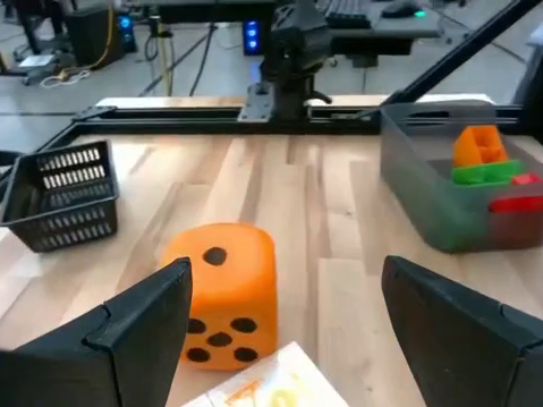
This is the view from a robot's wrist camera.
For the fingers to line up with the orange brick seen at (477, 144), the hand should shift 10 inches to the right.
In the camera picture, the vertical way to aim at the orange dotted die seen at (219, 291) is down.
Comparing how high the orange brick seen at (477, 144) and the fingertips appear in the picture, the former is higher.
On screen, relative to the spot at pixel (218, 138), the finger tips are lower.
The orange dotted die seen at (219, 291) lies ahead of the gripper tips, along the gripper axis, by 4 inches.
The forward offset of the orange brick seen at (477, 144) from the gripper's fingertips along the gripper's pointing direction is 13 inches.
